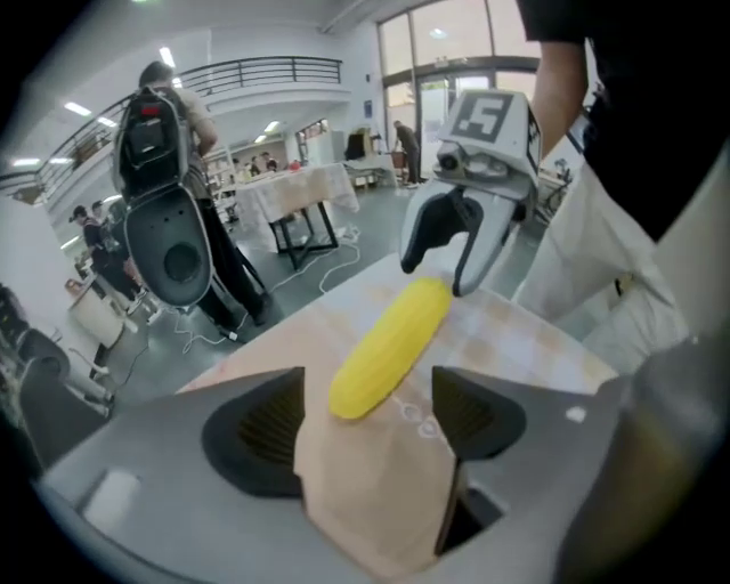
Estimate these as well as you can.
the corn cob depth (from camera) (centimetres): 13.6
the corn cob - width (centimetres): 5.0
